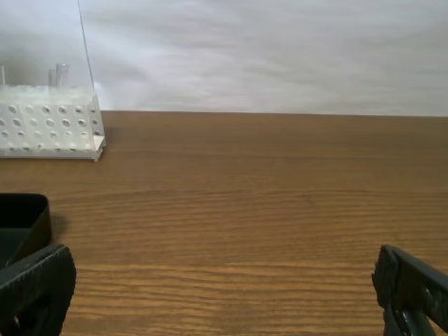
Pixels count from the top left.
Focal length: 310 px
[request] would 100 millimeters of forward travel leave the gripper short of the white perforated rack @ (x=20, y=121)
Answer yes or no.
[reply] yes
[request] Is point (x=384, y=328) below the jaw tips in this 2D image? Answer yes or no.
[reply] yes
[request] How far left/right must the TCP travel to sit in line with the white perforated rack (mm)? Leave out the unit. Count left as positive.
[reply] +287
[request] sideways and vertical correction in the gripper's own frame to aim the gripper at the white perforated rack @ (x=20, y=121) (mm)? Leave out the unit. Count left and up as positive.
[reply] +287, -73
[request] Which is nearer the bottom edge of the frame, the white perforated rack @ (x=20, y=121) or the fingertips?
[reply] the fingertips
